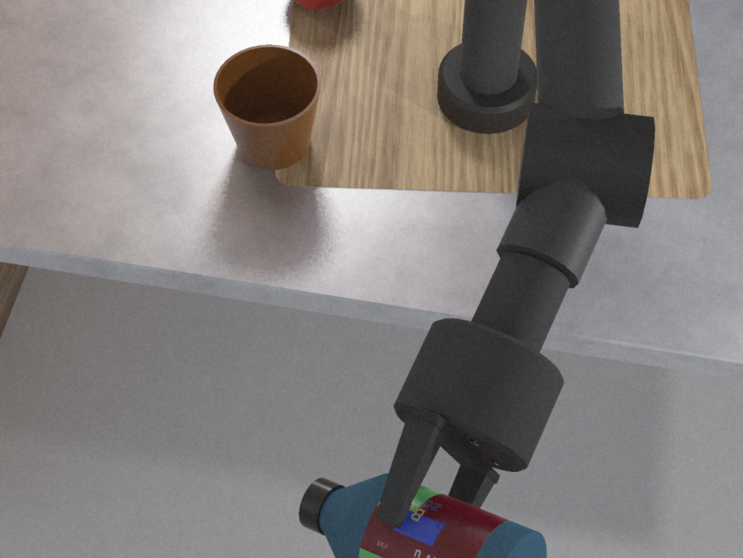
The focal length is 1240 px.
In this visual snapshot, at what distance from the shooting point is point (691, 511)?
1.686 meters

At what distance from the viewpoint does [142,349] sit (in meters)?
1.827

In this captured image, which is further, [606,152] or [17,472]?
[17,472]

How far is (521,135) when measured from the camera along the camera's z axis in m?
1.095

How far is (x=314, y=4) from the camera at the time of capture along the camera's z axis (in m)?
1.148

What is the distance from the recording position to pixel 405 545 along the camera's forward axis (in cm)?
64.4

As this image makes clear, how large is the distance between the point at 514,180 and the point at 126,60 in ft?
1.236

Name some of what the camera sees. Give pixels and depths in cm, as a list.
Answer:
- bottle [419,529]: 64.5 cm

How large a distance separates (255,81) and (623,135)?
448 millimetres

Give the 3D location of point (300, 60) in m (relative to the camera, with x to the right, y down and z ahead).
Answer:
(-0.060, -0.185, 1.049)

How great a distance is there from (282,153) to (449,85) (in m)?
0.159

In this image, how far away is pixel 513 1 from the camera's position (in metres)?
0.984

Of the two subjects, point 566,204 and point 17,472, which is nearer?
point 566,204

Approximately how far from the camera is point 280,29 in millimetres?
1166

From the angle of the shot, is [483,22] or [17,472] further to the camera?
[17,472]

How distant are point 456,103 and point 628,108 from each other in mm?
160

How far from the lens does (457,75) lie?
3.564 ft

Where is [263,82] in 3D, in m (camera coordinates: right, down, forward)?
(-0.094, -0.170, 1.078)
